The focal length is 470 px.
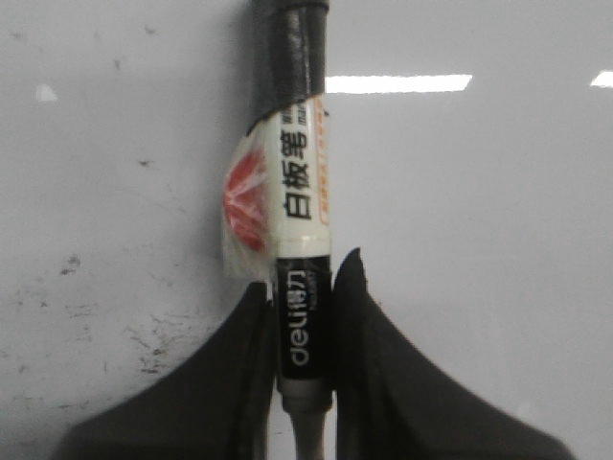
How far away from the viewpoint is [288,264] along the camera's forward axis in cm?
10.6

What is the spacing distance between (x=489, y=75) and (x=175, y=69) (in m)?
0.097

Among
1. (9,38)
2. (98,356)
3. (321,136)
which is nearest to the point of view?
(321,136)

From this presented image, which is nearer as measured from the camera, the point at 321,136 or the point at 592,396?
the point at 321,136

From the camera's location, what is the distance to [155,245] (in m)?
0.152

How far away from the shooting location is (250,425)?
0.066 metres

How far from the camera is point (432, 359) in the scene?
0.555 feet

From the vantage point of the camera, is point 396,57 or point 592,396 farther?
point 592,396

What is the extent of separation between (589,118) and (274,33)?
0.358 ft

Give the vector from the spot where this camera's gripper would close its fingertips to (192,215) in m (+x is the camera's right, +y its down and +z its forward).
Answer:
(-0.036, -0.032, 0.035)

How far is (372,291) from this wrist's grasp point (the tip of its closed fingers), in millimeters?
51

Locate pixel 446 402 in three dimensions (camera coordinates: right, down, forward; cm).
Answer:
(1.9, 2.6, 6.5)

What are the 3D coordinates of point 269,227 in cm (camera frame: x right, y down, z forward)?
(-0.9, 0.4, 11.0)

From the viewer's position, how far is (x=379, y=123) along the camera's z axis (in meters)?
0.149

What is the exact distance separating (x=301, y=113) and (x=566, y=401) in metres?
0.152

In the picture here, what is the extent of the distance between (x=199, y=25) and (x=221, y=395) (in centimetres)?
11.0

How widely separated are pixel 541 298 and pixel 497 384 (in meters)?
0.035

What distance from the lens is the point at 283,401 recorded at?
0.107m

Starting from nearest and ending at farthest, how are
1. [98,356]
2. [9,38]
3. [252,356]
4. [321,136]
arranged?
1. [252,356]
2. [321,136]
3. [9,38]
4. [98,356]

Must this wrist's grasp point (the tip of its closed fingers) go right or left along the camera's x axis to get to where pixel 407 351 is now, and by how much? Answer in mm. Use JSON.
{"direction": "right", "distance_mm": 18}

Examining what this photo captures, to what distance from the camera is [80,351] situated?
15.7 centimetres

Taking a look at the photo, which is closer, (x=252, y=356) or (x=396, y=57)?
(x=252, y=356)

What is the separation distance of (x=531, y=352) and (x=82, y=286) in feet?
0.512

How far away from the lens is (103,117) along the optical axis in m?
0.142

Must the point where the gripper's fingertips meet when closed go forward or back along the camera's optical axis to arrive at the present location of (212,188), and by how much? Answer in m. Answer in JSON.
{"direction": "forward", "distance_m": 0.033}

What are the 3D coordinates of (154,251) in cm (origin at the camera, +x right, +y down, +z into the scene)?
(-4.9, 1.3, 15.2)

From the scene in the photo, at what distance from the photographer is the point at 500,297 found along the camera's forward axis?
166mm
